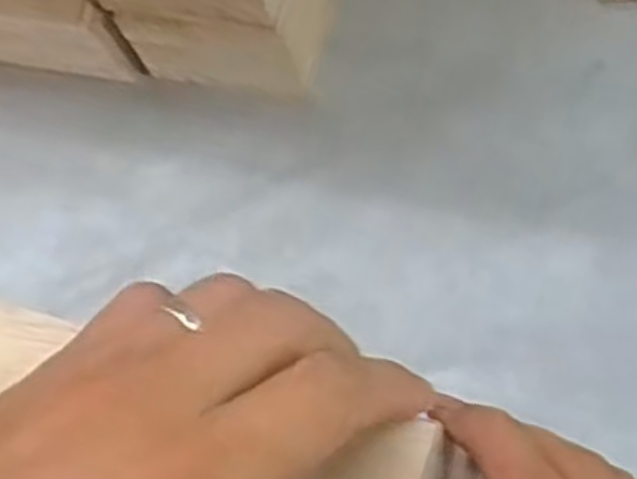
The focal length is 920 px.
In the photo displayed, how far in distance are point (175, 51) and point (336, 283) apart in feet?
0.413

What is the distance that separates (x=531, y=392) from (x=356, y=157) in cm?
13.3

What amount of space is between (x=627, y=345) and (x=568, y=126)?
106mm

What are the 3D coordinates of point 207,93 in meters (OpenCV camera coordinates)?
(-0.048, -0.066, 0.448)

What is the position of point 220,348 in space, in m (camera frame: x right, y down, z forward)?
(-0.022, 0.026, 0.224)

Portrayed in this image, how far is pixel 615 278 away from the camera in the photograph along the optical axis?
38.7cm

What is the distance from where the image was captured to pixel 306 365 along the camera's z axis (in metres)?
0.221

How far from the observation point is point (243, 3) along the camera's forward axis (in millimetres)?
383

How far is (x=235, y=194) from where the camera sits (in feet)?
1.403

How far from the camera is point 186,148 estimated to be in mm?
439

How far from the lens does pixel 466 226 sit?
0.409 m

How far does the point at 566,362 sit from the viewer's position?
38.0 centimetres

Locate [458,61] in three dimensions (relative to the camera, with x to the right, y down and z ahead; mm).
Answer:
(67, -84, 436)

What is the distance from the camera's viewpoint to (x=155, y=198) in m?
0.432

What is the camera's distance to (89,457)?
0.636 ft
